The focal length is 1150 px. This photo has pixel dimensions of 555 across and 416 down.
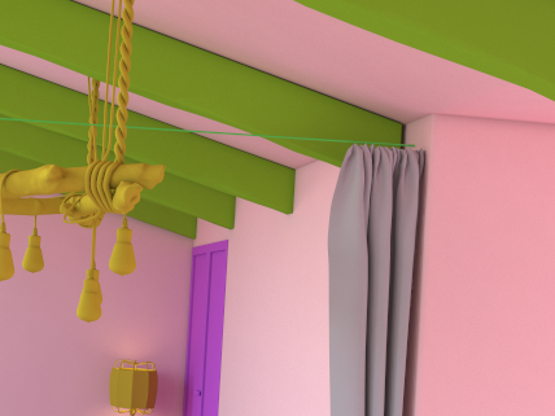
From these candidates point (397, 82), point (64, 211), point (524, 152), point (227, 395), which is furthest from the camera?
point (227, 395)

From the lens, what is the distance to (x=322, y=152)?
5377mm

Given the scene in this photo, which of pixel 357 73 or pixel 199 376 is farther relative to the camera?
pixel 199 376

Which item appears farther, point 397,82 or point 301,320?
point 301,320

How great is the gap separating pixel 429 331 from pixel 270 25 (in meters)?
1.51

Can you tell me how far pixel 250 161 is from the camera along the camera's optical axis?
7355 millimetres

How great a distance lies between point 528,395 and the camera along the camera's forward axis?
204 inches

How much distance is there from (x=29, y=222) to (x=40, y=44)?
5719 mm

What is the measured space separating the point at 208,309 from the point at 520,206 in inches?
203

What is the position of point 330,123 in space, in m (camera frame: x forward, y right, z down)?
(5.40, 0.24, -0.39)

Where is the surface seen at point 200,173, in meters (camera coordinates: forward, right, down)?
(7.27, -0.49, -0.22)

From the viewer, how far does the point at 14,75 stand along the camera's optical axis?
23.1ft

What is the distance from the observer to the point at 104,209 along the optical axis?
162 inches

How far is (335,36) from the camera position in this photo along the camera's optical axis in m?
4.53

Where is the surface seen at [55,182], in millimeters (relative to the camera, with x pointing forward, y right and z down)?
(4040, -786, -93)

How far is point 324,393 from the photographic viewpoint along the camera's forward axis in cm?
640

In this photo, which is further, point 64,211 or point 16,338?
point 16,338

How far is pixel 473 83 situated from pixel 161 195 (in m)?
4.78

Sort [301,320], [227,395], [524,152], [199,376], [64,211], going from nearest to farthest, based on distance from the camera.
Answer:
1. [64,211]
2. [524,152]
3. [301,320]
4. [227,395]
5. [199,376]

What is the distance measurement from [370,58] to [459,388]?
1515mm

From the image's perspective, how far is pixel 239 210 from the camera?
9.03 metres

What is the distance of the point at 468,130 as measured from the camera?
5203 mm

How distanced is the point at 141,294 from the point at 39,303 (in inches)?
38.2
